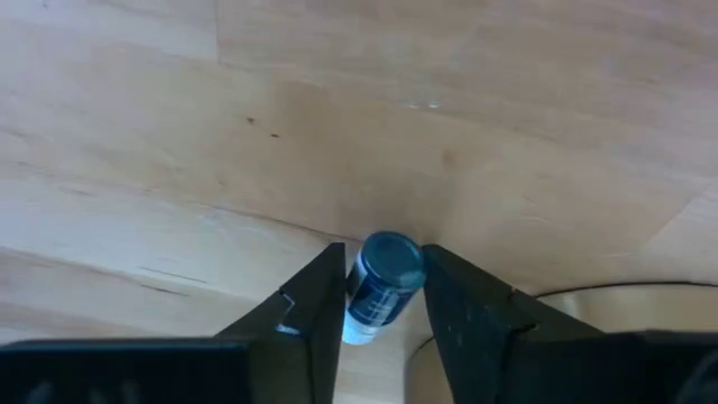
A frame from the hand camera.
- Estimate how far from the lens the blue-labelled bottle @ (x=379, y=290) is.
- 93 mm
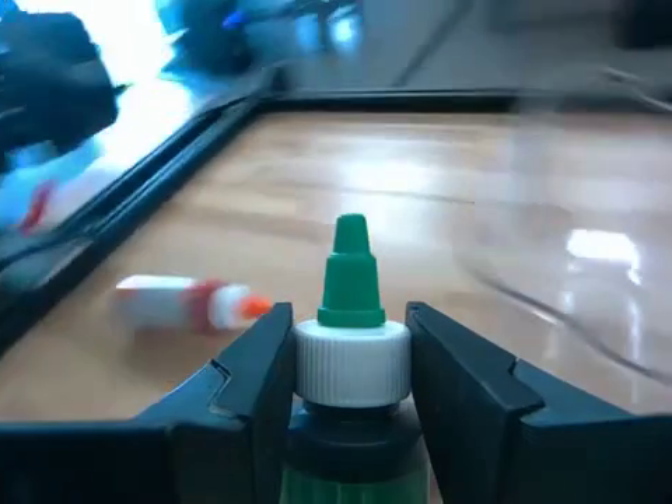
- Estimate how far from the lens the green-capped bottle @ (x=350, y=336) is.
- 91 mm
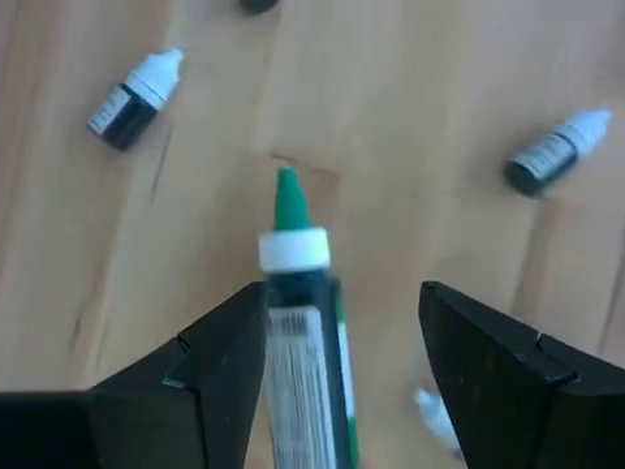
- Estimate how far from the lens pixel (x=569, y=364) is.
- 64 mm
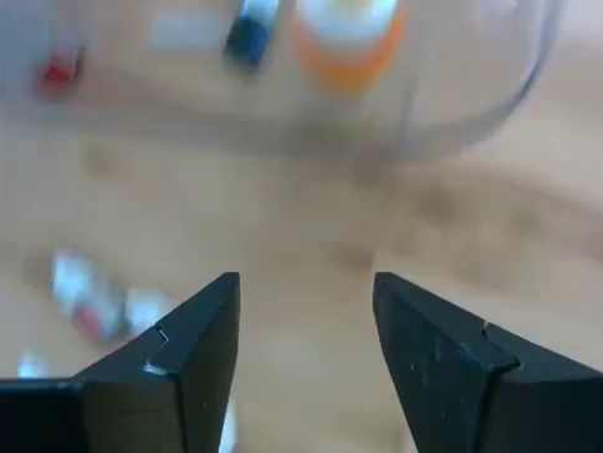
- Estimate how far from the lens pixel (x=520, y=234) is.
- 201 mm
